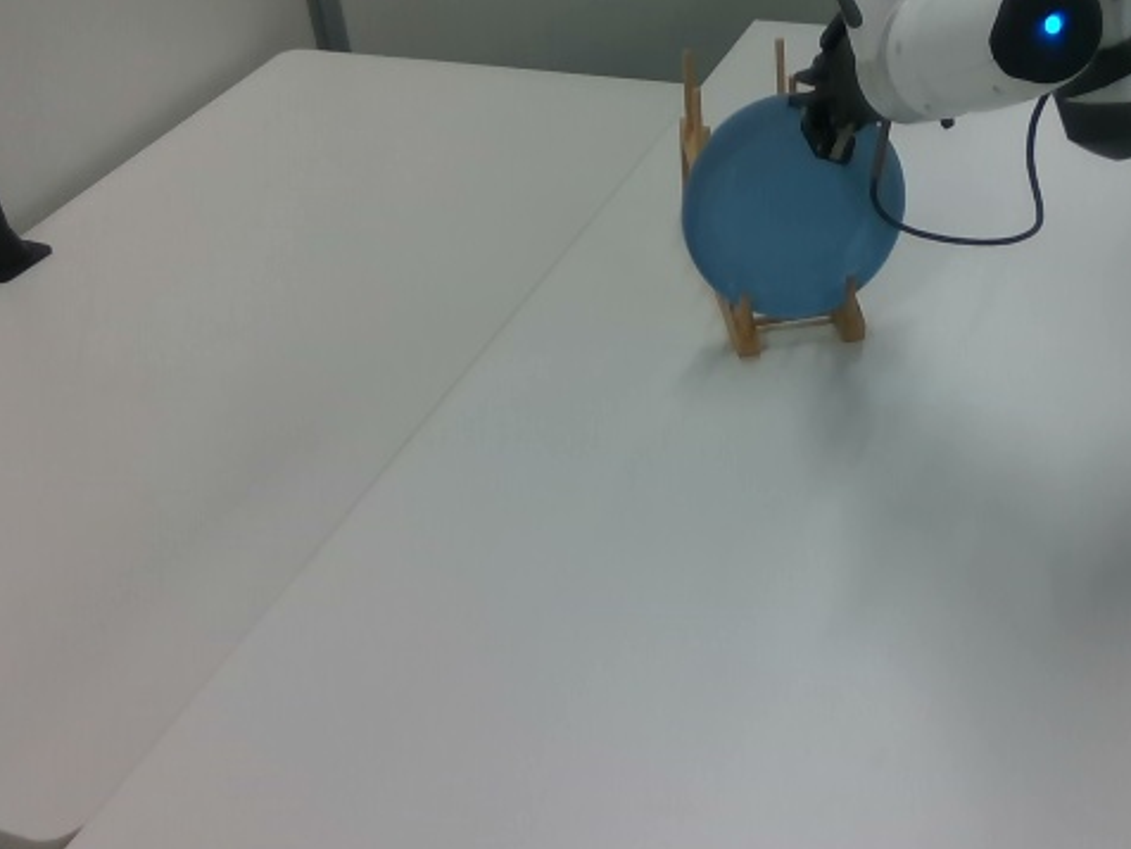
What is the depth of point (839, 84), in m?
1.075
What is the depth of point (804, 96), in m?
1.183
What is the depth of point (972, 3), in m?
0.897
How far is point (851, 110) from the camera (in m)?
1.088
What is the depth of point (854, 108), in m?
1.082
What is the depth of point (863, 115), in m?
1.086
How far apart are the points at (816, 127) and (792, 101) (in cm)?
6.8
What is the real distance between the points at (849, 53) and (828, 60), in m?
0.082
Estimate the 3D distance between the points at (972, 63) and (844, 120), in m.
0.213
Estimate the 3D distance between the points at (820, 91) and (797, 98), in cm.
5.8
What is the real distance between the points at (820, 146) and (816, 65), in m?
0.084
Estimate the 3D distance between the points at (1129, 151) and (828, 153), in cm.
24.0
